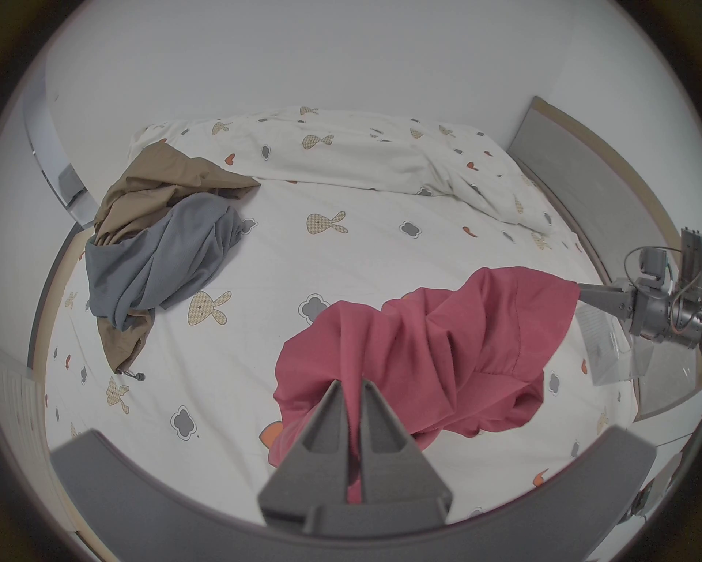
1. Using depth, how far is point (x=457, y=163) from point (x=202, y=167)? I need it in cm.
About 65.9 cm apart.
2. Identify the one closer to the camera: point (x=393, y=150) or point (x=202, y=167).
Pretty sure it's point (x=202, y=167).
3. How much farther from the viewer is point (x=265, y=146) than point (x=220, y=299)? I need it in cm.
That's about 17.9 cm.
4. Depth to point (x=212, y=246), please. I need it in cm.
Depth: 26.4 cm.
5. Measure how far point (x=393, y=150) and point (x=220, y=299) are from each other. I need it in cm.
Roughly 49.0 cm.
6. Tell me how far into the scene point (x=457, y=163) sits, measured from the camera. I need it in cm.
Roughly 47.6 cm from the viewpoint.
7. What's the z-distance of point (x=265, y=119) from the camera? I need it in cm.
49.4 cm from the camera.
